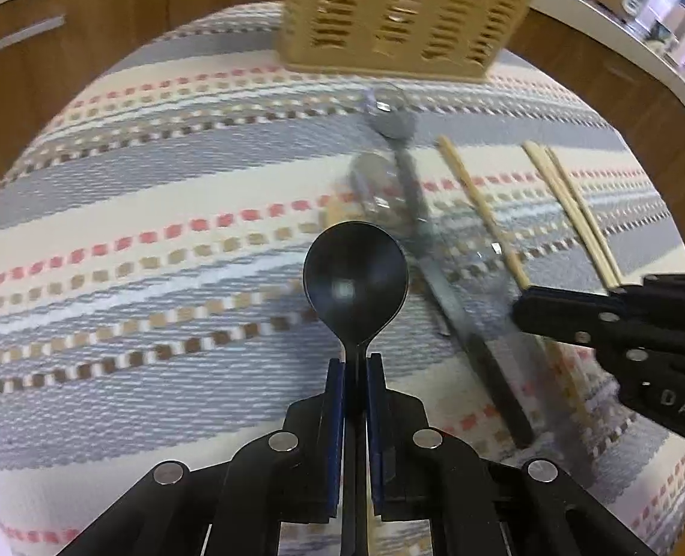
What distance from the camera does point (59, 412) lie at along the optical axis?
11.5 cm

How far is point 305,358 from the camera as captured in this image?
151 millimetres

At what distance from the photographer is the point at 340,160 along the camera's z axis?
20.3 centimetres

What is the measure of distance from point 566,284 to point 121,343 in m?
0.243

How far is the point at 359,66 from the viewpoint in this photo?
242 mm

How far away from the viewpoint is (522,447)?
0.149 metres

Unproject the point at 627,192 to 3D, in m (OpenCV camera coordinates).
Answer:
(0.276, -0.084, 0.275)

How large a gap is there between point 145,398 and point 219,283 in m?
0.060

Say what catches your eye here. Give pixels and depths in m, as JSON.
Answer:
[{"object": "black spoon", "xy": [356, 280], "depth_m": 0.134}]

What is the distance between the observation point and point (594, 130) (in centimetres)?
31.2

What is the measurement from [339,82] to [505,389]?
223mm

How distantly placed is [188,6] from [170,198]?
0.256 m

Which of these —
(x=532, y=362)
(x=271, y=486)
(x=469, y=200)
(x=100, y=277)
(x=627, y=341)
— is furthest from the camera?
(x=469, y=200)

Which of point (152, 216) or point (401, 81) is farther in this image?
point (401, 81)

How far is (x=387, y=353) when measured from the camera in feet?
0.521

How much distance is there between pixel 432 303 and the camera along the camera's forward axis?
17.4 cm

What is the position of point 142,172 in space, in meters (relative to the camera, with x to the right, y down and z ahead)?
(-0.108, -0.056, 0.173)

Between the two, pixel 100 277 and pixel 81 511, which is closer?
pixel 81 511
